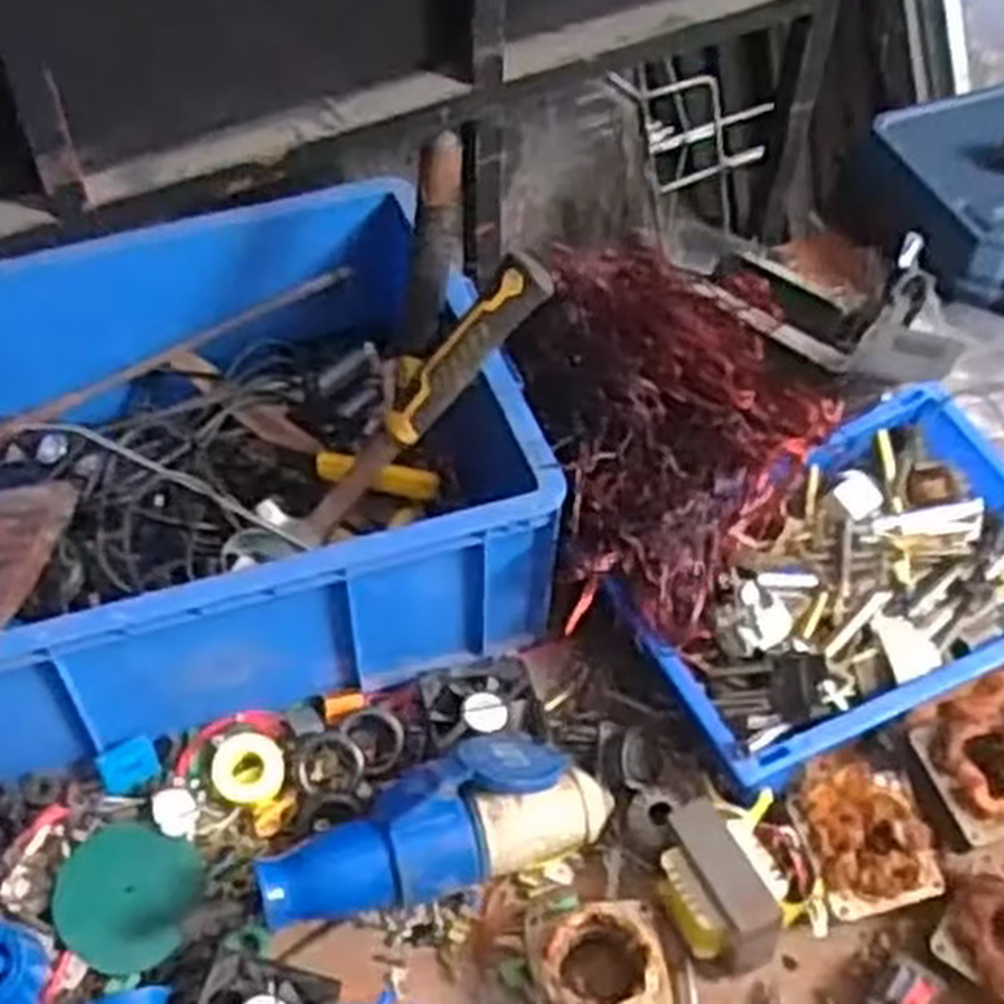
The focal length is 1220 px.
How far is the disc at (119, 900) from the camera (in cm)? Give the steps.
Edge pixels: (50, 900), (202, 899)
Actual size: about 9.8 cm
Apparent size = sqrt((202 - 50)^2 + (900 - 899)^2) = 152 px
Depth = focal length * actual size / apparent size = 1220 * 9.8 / 152 = 78.7 cm
